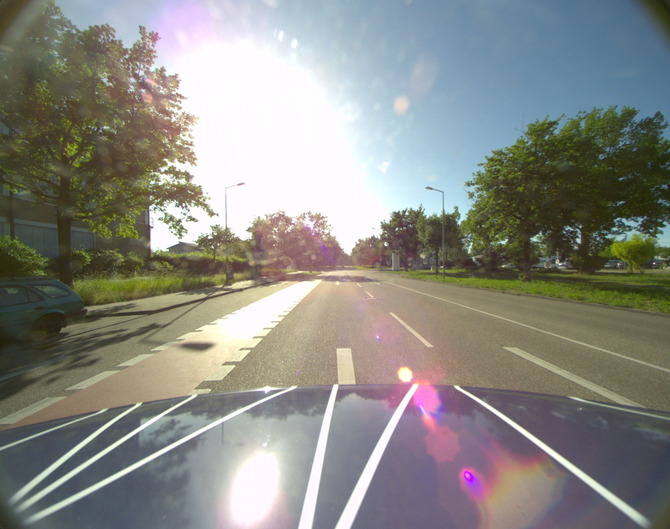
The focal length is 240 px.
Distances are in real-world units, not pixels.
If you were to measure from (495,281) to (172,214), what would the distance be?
2343 centimetres

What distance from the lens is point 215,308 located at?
9.72m

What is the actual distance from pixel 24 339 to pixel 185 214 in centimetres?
1021

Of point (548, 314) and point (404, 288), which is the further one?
point (404, 288)

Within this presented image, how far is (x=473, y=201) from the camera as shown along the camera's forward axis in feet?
61.3

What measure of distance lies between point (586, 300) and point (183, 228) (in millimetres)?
21995

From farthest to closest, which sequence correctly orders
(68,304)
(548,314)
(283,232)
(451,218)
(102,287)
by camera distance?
(283,232)
(451,218)
(102,287)
(548,314)
(68,304)

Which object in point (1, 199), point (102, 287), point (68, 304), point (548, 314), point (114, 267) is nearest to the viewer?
point (68, 304)

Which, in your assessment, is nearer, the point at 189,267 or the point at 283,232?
the point at 189,267

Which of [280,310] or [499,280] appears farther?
[499,280]

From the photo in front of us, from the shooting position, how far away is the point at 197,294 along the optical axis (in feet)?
44.5

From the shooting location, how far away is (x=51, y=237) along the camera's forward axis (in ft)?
54.7

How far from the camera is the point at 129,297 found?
434 inches

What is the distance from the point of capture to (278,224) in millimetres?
43796

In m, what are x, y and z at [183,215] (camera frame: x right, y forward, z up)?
(-8.99, 13.80, 3.03)

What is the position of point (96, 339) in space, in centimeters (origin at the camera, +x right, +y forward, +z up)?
(-608, 596, -184)

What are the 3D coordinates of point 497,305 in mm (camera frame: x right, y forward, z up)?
(6612, 9666, -1577)

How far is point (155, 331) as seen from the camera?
659cm

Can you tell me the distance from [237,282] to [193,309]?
1281 cm

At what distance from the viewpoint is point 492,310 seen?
8.44 metres

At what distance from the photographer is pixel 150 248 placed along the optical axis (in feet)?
83.4

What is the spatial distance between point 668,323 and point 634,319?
64 cm

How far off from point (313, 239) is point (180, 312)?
29.8 metres
